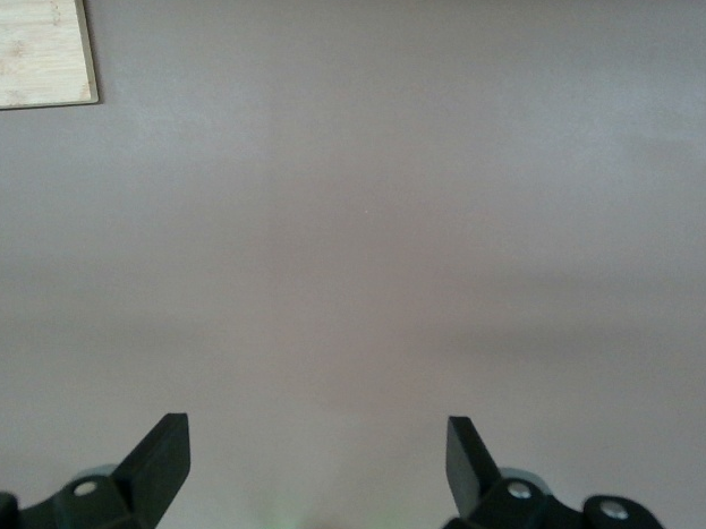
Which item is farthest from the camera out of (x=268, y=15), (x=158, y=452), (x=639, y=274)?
(x=639, y=274)

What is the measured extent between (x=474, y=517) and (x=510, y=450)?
633 millimetres

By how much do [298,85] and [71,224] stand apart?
363 millimetres

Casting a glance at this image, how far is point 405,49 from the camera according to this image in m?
0.54

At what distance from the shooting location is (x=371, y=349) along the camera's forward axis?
24.59 inches

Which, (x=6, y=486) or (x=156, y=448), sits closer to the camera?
(x=156, y=448)

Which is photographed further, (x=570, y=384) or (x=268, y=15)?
(x=570, y=384)

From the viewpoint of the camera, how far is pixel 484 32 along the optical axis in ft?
1.75

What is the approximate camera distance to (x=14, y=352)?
63.6cm

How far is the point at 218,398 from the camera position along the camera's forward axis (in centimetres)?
64.6

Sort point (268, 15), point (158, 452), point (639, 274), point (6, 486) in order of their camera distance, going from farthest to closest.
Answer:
point (6, 486), point (639, 274), point (268, 15), point (158, 452)

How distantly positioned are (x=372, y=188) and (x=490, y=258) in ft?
0.61

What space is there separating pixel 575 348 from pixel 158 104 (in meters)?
0.65

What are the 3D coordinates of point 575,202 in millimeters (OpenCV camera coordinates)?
(292, -82, 574)

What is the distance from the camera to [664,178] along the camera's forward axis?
1.853ft

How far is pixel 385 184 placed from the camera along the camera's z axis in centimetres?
57.6

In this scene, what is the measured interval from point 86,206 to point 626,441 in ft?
2.76

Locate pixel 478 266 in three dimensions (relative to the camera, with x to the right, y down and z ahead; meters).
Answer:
(0.171, 0.003, 0.596)

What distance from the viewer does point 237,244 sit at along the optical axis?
1.957 ft

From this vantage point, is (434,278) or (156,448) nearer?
(156,448)

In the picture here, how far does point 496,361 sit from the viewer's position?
0.62 meters

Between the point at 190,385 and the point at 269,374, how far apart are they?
0.389ft

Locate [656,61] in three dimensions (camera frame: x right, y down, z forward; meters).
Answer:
(0.373, -0.249, 0.535)
